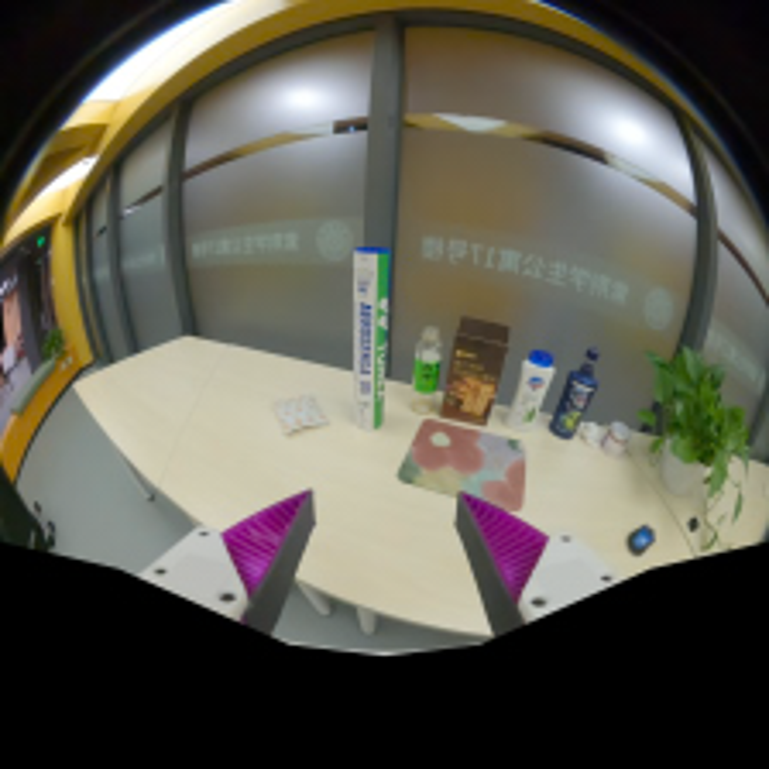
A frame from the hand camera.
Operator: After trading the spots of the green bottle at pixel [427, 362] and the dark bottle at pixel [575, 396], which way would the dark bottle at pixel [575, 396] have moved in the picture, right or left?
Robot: left
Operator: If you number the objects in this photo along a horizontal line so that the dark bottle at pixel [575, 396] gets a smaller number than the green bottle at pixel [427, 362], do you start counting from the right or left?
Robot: right
